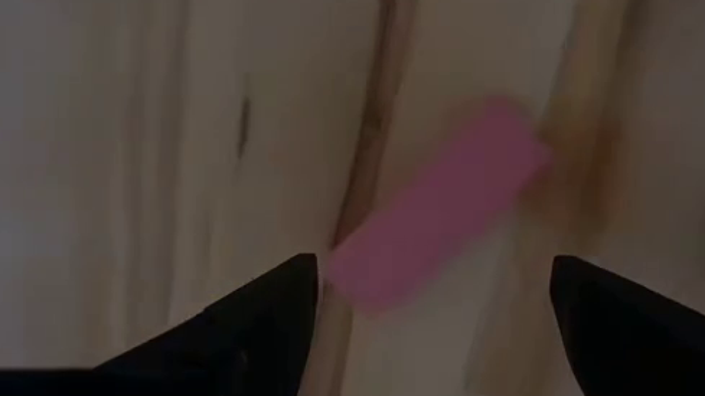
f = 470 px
distance between the spot at column 6, row 48 and the spot at column 701, row 3 (cm): 23
distance the spot at column 516, row 144 to the spot at column 77, row 127 (cm): 16
the spot at column 77, row 127 depth from viewpoint (cm): 18
deeper of the spot at column 49, row 360 and the spot at column 701, row 3: spot at column 49, row 360
the spot at column 54, row 22 z-depth (cm): 17
